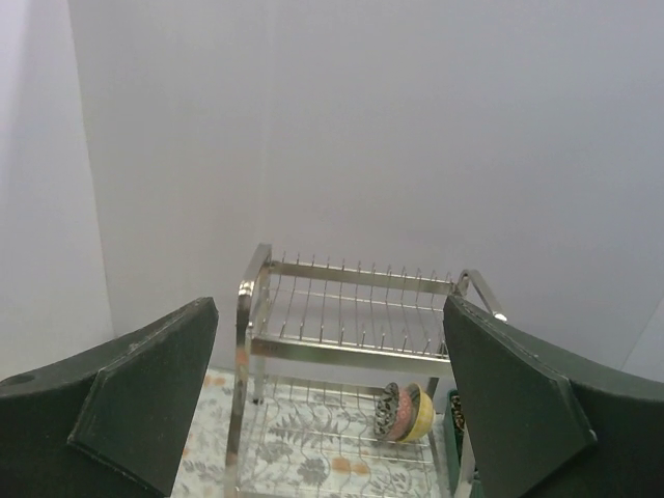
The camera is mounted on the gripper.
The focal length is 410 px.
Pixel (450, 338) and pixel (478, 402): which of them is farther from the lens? pixel (450, 338)
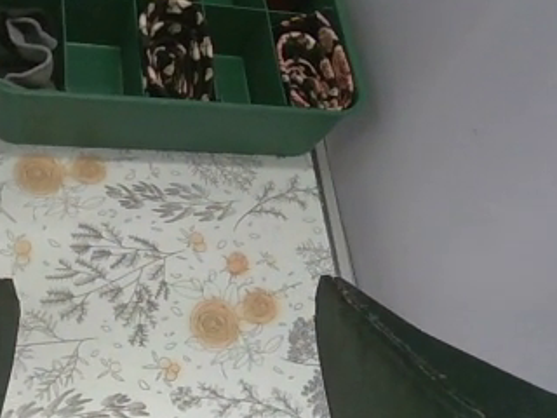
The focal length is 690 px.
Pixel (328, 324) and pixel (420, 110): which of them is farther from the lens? pixel (420, 110)
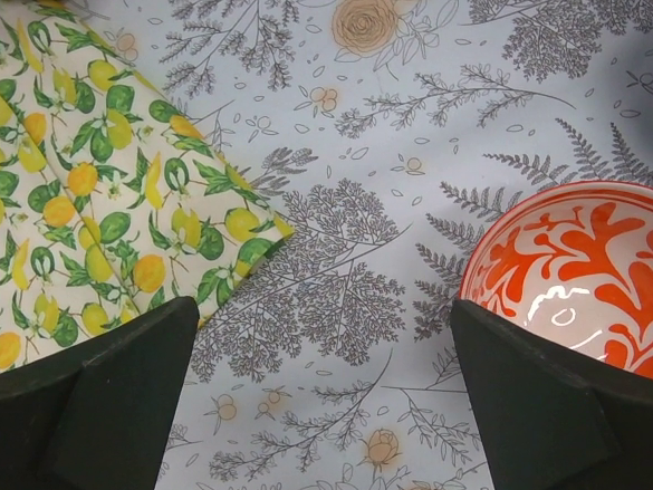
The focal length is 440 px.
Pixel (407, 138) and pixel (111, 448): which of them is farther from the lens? pixel (407, 138)
